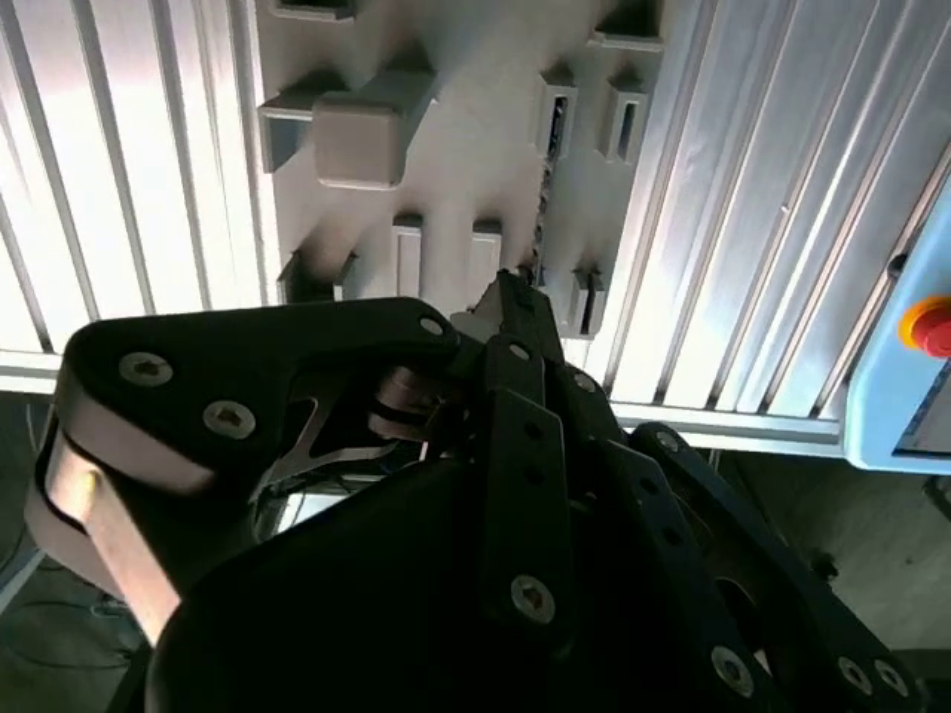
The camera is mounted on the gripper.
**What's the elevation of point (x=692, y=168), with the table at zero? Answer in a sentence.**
Its height is 0.000 meters.

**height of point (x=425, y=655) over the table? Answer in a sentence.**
Its height is 0.307 meters.

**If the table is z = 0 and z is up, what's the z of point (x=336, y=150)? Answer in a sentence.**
Its height is 0.143 meters.

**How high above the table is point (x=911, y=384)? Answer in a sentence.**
Its height is 0.034 meters.

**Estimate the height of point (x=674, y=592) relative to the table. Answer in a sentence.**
It's 0.295 meters up.

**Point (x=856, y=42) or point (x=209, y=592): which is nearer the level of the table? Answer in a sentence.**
Point (x=856, y=42) is lower.

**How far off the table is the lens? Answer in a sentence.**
It's 0.341 meters up.

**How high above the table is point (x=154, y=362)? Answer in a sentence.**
Its height is 0.278 meters.

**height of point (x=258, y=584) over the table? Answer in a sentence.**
Its height is 0.304 meters.

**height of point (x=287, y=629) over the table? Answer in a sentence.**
It's 0.308 meters up.

